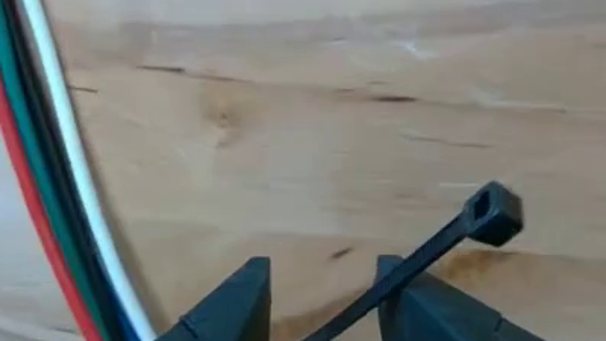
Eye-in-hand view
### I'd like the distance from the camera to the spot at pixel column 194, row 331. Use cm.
6.8 centimeters.

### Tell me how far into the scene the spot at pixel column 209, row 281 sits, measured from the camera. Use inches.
5.8 inches.

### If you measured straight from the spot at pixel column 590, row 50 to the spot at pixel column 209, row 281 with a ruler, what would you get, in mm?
114 millimeters.

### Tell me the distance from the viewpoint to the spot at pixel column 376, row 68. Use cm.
11.7 centimeters.

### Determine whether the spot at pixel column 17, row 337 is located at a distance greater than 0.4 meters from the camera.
No.

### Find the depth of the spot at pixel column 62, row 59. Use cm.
15.4 centimeters.

